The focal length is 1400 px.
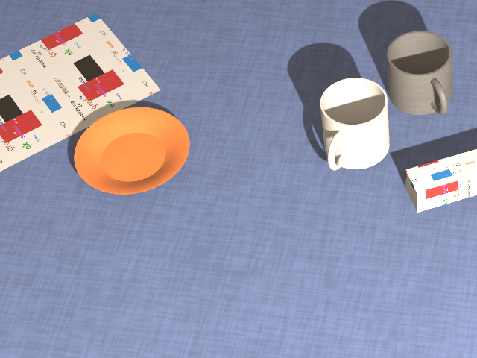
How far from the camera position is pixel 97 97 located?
206.2 cm

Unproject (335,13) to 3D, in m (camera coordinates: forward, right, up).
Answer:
(2.121, 0.147, 0.250)

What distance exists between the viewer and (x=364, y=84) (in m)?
1.908

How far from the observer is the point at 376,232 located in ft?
6.032

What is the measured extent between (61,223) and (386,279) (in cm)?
45.2

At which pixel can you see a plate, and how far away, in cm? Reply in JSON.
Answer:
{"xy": [131, 151], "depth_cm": 197.8}

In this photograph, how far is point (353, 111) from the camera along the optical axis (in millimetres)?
1953

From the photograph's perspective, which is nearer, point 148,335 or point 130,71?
point 148,335

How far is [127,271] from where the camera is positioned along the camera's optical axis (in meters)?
1.843

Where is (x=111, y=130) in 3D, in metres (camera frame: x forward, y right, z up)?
(2.001, -0.181, 0.070)

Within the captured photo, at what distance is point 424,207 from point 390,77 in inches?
8.19

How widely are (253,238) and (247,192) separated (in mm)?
80

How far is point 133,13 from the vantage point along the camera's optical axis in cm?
217.4

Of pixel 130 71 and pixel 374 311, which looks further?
pixel 130 71

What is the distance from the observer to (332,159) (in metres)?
1.858

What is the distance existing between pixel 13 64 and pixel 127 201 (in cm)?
34.6

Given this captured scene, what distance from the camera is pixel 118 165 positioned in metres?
1.962

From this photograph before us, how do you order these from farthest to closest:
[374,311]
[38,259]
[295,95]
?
1. [295,95]
2. [38,259]
3. [374,311]
